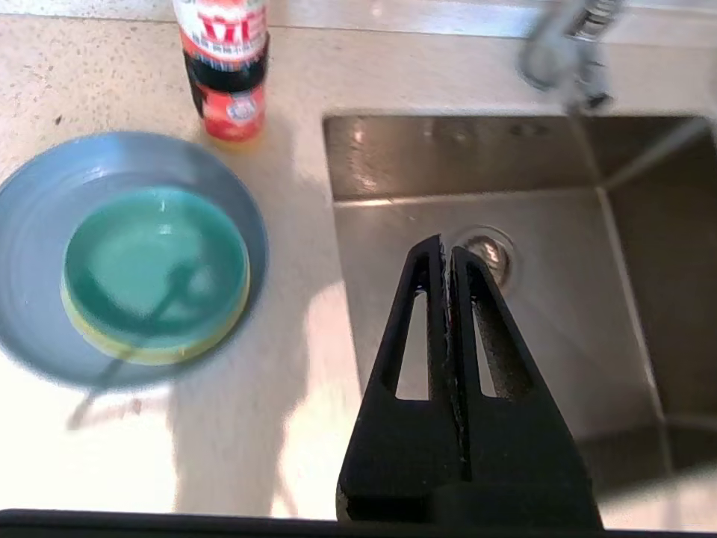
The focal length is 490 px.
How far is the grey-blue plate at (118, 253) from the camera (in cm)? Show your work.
Physical size ≈ 19.8 cm
Opposite edges: (118, 132), (118, 388)
Apparent size = 388 − 132 = 256 px
Distance from the camera = focal length × physical size / apparent size = 490 × 19.8 / 256 = 37.9 cm
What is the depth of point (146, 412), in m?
0.361
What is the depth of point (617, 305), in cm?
77.6
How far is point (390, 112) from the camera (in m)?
0.503
